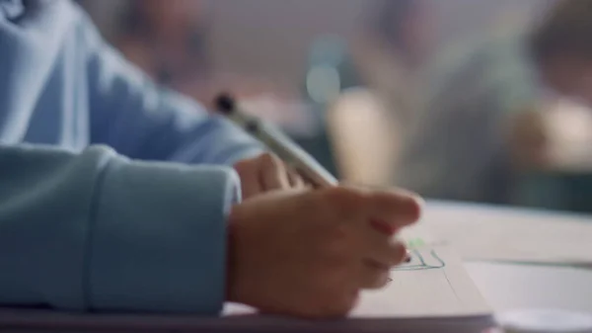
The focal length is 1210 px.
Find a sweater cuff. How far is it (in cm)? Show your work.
Position in the image: (159, 237)
Endpoints: (123, 310), (196, 166)
Span in pixels = √((196 − 123)² + (310 − 166)²) = 161 px
True span ≈ 8.7 cm
Distance = focal length × true span / span in pixels = 1210 × 8.7 / 161 = 65.4 cm
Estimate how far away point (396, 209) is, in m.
0.649
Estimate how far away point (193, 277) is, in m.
0.646
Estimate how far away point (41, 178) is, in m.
0.685
